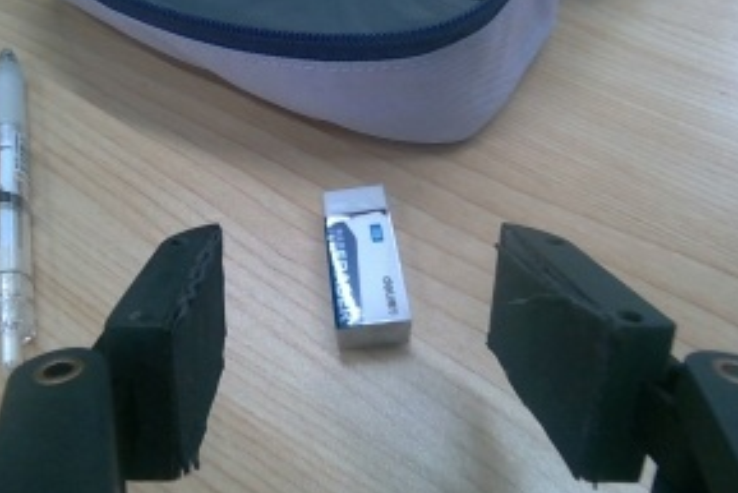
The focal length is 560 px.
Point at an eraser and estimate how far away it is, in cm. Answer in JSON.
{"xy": [371, 312], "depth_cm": 12.9}
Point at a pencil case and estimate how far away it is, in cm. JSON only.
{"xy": [409, 67], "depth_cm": 14.5}
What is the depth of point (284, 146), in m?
0.182
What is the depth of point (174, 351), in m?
0.069
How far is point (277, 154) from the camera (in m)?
0.180
